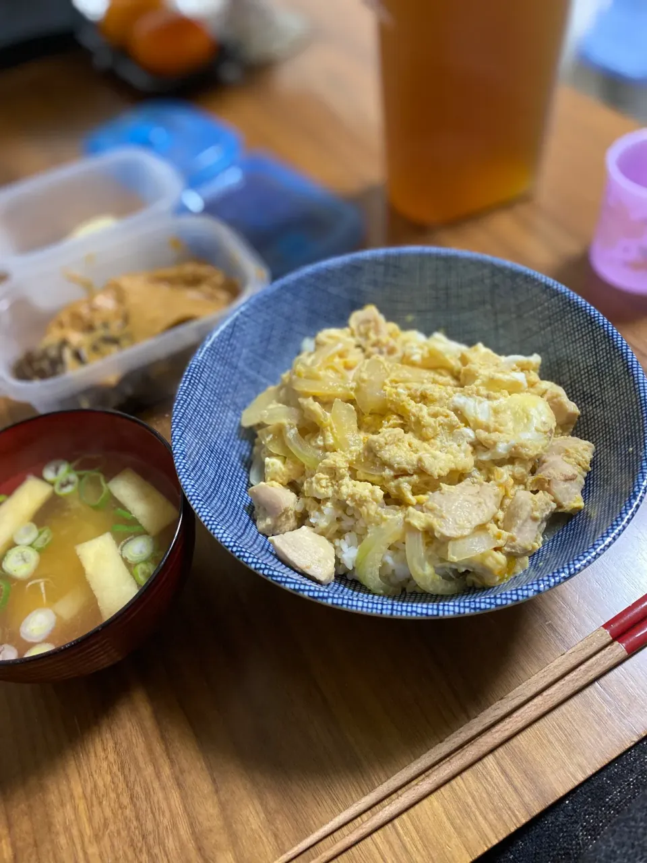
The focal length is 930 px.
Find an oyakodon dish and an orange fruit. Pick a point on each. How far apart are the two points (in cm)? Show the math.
Oyakodon dish: pixel (412, 458), depth ≈ 38.3 cm
Orange fruit: pixel (170, 44), depth ≈ 69.9 cm
Gap across the image ≈ 33.7 cm
Depth gap = 69.9 - 38.3 = 31.6 cm
Total distance = sqrt(gap across the image^2 + depth gap^2) = sqrt(33.7^2 + 31.6^2) = 46.2 cm
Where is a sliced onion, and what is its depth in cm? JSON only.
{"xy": [377, 553], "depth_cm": 37.4}
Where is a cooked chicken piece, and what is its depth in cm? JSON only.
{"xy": [457, 508], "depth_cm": 37.0}
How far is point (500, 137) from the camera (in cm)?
53.0
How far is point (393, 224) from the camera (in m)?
0.571
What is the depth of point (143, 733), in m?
0.383
